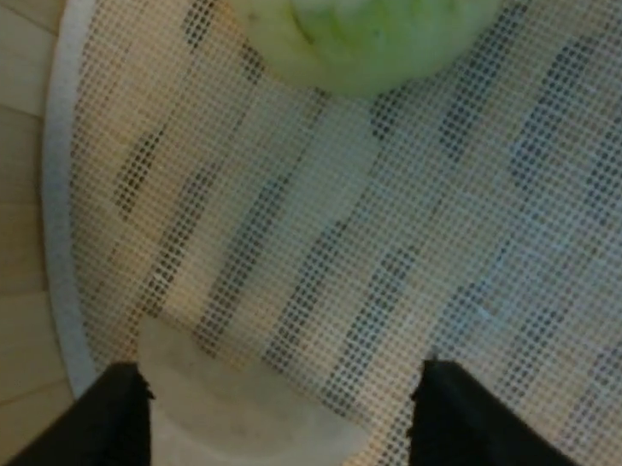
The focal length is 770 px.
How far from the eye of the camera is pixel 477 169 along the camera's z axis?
0.143 meters

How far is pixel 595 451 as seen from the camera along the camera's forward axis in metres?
0.137

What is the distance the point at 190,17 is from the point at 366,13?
40 mm

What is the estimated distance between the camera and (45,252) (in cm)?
15.1

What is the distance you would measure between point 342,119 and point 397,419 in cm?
5.7

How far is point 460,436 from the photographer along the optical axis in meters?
0.095

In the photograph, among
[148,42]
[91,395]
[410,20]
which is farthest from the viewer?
[148,42]

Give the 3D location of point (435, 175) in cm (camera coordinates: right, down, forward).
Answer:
(2.3, -1.1, 14.4)

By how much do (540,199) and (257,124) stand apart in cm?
5.4

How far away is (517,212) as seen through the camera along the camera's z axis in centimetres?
14.2

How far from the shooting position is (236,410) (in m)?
0.142

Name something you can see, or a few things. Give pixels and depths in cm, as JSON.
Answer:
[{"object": "pale green dumpling", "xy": [372, 29], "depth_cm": 12.8}, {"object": "pinkish-white dumpling", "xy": [235, 447], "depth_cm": 13.8}, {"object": "white liner", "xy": [483, 250], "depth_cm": 14.3}]

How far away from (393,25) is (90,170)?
0.215ft

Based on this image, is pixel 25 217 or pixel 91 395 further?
pixel 25 217

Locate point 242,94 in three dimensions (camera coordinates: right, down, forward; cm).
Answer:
(-1.3, -2.7, 14.7)

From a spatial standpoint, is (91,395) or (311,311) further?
(311,311)

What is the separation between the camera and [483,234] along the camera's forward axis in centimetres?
14.3

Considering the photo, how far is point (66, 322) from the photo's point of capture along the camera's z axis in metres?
0.150
